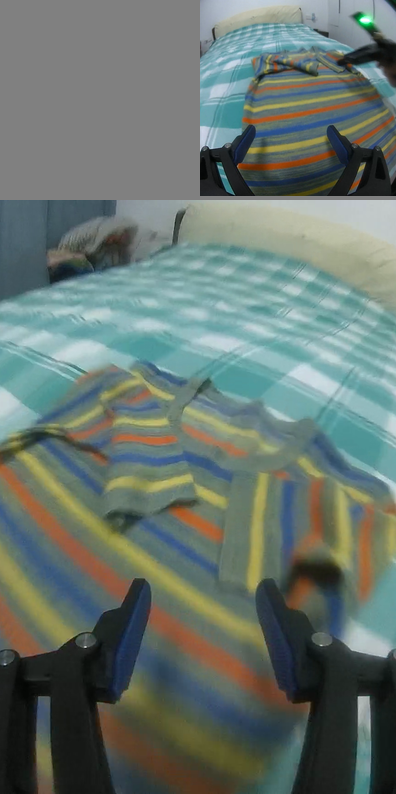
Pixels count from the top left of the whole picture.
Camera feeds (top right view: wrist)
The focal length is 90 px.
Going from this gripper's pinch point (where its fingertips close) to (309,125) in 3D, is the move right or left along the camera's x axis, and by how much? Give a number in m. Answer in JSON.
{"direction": "right", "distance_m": 0.029}

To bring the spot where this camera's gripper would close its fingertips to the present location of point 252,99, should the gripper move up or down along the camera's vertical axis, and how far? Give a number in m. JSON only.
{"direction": "up", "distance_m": 0.035}

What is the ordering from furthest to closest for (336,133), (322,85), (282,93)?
(322,85) > (282,93) > (336,133)

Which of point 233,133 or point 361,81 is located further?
point 361,81

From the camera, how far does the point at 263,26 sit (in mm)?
1029

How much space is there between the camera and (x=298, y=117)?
0.16 metres

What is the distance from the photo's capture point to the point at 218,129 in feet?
0.43

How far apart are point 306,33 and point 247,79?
0.92m

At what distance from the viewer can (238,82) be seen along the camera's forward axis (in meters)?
0.24

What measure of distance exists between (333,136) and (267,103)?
134mm

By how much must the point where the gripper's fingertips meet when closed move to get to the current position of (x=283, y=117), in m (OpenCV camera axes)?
(-0.014, -0.005, 0.025)

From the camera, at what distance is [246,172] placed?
0.08 m

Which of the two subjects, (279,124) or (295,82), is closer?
(279,124)

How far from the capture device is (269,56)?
1.002ft

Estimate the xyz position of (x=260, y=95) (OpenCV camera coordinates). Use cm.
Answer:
(-8.1, -0.7, 19.2)

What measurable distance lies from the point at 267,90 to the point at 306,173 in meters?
0.18

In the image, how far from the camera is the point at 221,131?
0.13m

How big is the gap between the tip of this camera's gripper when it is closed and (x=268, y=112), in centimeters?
5.4

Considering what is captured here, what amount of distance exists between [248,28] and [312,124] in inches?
63.25

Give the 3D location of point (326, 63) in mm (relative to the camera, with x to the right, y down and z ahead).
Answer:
(103, -121, 302)

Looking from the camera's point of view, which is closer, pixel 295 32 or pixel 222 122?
pixel 222 122

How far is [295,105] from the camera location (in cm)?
17.4

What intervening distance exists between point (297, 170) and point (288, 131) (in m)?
0.06

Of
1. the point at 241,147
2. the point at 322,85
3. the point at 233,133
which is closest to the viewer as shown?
the point at 241,147

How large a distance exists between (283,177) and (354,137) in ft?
0.41

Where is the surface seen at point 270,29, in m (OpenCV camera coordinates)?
(-0.362, -0.972, 1.015)

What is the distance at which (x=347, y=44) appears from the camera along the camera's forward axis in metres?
1.22
